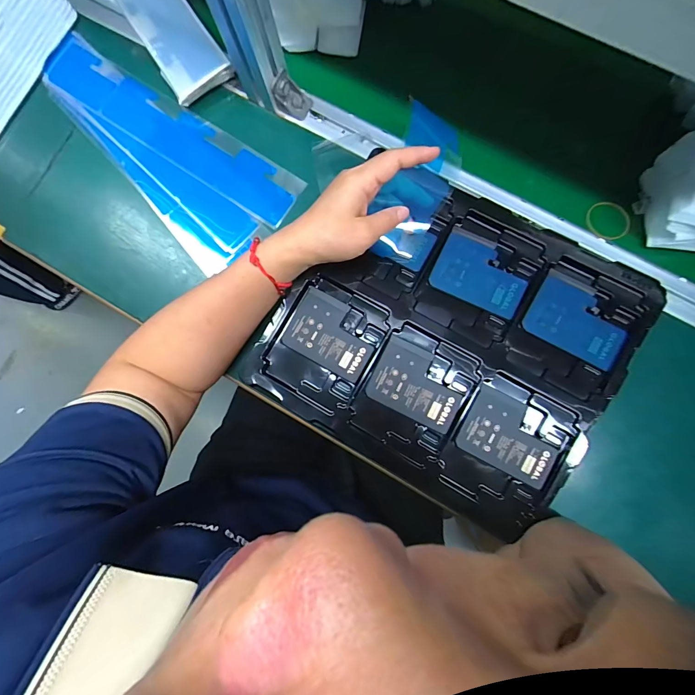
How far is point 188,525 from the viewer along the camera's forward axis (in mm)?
247

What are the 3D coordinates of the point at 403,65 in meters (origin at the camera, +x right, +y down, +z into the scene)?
(0.113, -0.565, 0.710)

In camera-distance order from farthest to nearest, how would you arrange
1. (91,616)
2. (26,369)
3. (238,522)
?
(26,369)
(238,522)
(91,616)

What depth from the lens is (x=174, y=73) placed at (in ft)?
1.38

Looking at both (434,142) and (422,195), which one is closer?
(422,195)

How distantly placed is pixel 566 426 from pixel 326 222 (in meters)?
0.29

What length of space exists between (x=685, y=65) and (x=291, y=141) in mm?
355

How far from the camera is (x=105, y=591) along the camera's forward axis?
0.16 m

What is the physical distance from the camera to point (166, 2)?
1.406ft

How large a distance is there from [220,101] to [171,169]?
0.10 meters

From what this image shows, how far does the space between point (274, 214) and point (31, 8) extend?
37.5 centimetres

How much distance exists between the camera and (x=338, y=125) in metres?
0.43

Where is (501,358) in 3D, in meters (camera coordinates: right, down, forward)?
(0.149, 0.011, 0.340)

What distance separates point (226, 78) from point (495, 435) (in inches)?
20.09

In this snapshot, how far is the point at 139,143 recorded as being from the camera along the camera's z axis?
44.0cm

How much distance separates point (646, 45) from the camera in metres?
0.22

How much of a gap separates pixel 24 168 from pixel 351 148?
412 millimetres

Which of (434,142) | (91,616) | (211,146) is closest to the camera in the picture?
(91,616)

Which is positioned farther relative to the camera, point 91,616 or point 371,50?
point 371,50

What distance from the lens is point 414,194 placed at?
34.0 cm

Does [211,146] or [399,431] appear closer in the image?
[399,431]

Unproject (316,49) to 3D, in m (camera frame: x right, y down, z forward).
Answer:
(-0.037, -0.365, 0.435)

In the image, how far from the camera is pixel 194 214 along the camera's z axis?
427mm
